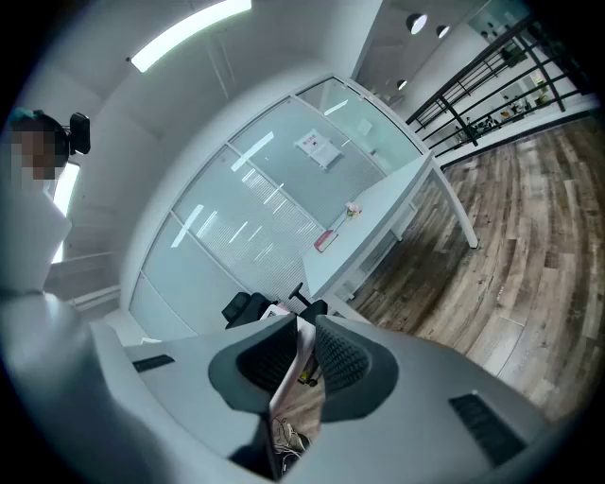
How far away from the viewer does the surface at <204, 269> sit? Round it. -> 5 feet
Could you estimate how far the surface at <248, 294> is from the camera? Round it. -> 5 feet
Tell me the distance between the surface at <265, 124> and the surface at <219, 257>. Round it. -> 6 feet
So how far away from us is the surface at <219, 257> in this picture? Round it. -> 5 feet
What's the camera's distance to the surface at <435, 203>? Round it. -> 5 feet
Where along the depth axis is the surface at <265, 124>, counting from the camera? Round it. -> 5 feet
Estimate the distance between the camera and the surface at <303, 121>. Round it. -> 5 feet
